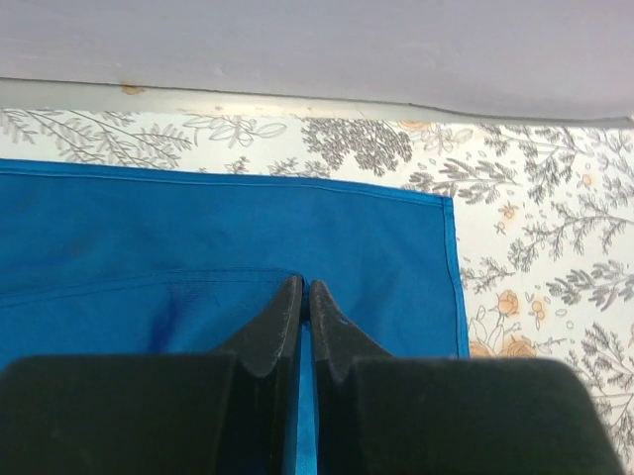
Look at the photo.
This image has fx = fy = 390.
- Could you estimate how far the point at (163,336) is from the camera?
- That's 20.5 centimeters.
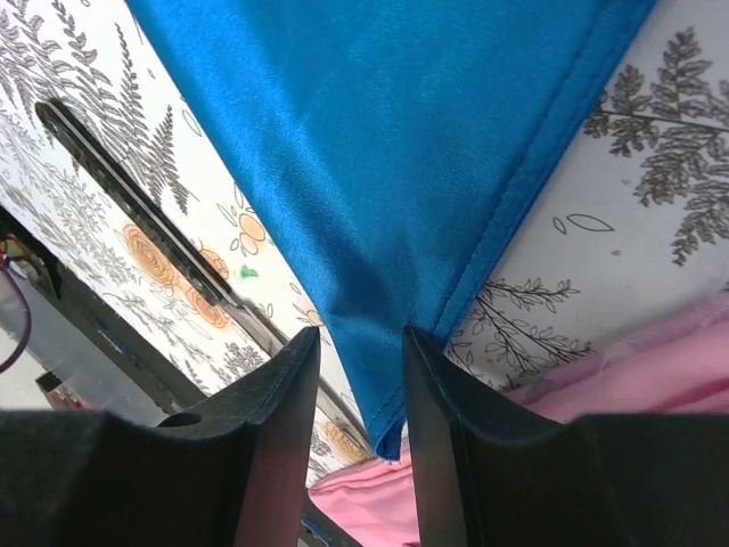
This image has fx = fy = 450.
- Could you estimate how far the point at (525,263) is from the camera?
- That's 11.1 centimeters.
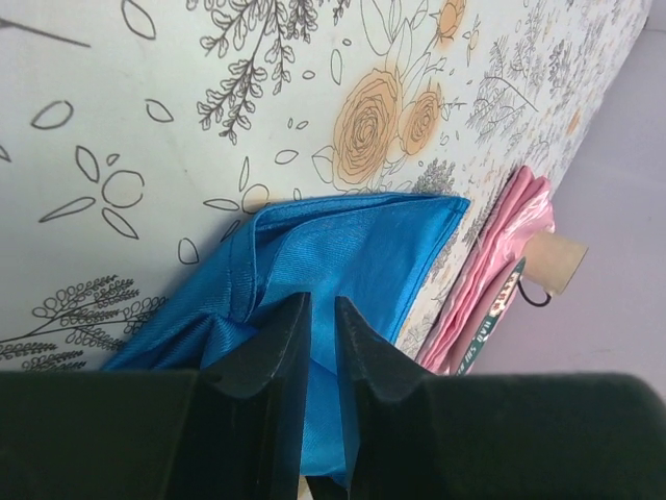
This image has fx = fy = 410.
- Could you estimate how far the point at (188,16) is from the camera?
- That's 7.2 centimeters.
